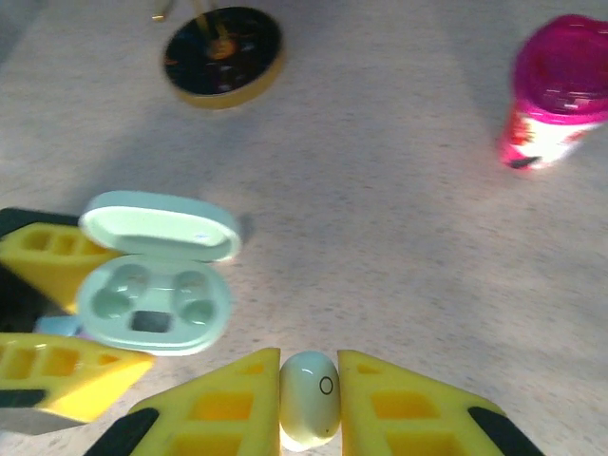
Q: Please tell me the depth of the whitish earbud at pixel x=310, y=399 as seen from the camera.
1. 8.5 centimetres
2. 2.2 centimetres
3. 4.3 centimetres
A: 1. 8.5 centimetres
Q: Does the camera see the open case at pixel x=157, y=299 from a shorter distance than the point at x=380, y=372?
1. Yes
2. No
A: 2. No
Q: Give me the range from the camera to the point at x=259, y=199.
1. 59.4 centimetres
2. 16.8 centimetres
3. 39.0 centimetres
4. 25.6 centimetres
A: 3. 39.0 centimetres
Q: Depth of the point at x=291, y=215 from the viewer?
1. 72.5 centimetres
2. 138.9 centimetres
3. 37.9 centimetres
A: 3. 37.9 centimetres
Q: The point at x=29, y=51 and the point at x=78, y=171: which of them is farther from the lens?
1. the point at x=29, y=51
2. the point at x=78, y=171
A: 1. the point at x=29, y=51
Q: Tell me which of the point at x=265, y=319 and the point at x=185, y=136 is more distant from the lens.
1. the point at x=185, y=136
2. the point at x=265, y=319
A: 1. the point at x=185, y=136
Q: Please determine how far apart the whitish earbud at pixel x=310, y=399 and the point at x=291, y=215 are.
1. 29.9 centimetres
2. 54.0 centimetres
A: 1. 29.9 centimetres
